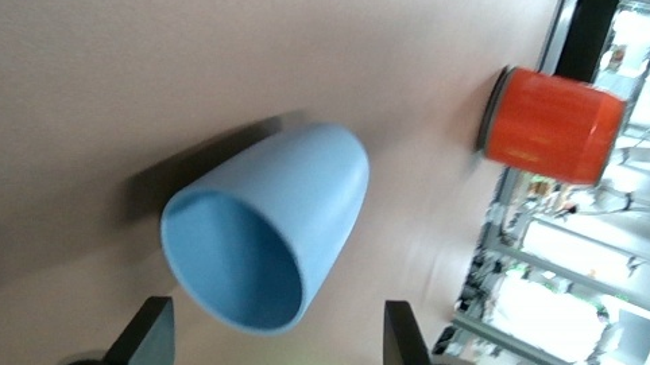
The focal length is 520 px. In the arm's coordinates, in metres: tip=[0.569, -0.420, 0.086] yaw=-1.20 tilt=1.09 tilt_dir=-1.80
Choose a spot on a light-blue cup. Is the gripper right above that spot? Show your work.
Light-blue cup: pixel (255, 233)
Going straight down, the gripper lands at: (81, 231)
Offset right in the picture ≈ 0.066 m
Offset up in the picture ≈ -0.042 m
Picture right, in the arm's axes = (cos(yaw), sin(yaw)) = (cos(-1.20), sin(-1.20)) = (0.362, -0.932)
Picture up, in the arm's axes = (-sin(yaw), cos(yaw)) = (0.932, 0.362)
Move = offset right × picture right + offset up × picture up = 0.066 × (0.362, -0.932) + (-0.042) × (0.932, 0.362) = (-0.015, -0.077) m
Target = tip + move = (0.569, -0.420) + (-0.015, -0.077) = (0.554, -0.497) m
Length of the move = √((-0.015)² + (-0.077)²) = 0.078 m
Lined up (within 0.02 m)? 0.078 ≥ 0.02, so no
